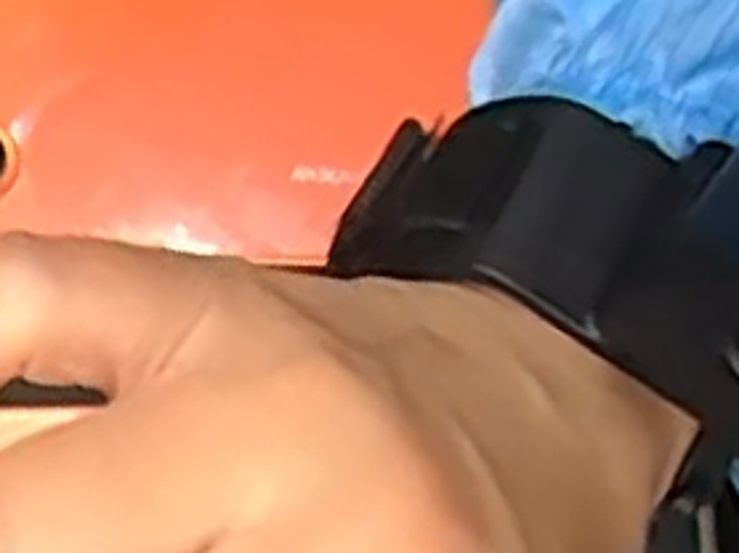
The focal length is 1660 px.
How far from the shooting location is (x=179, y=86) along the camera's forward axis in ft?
1.144

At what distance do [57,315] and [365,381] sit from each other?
0.035 metres

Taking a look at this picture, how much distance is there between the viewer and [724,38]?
9.82 inches

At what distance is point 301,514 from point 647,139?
9.6cm

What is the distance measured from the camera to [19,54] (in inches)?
13.75

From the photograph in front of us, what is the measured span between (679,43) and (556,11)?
24mm

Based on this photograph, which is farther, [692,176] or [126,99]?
[126,99]

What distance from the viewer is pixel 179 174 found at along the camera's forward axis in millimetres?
341

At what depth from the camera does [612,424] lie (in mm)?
221

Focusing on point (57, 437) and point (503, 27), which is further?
point (503, 27)

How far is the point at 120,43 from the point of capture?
35.0 cm

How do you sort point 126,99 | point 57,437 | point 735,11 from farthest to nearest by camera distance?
point 126,99
point 735,11
point 57,437

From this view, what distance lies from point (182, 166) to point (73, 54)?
3.4cm

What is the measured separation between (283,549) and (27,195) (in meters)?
0.176

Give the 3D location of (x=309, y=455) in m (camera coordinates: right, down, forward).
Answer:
(-0.006, 0.019, 0.181)

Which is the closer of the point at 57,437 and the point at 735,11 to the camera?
the point at 57,437

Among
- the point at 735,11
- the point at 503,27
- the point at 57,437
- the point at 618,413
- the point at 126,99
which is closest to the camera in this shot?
the point at 57,437

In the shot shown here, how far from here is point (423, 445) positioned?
7.22 inches

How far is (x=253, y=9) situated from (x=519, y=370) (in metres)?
0.159

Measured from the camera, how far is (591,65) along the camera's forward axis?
26.0 centimetres

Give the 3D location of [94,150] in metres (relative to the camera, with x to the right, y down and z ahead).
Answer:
(-0.056, -0.026, 0.342)

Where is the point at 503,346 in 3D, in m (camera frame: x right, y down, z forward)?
(0.018, 0.009, 0.221)

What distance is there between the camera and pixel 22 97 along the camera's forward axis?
0.346m
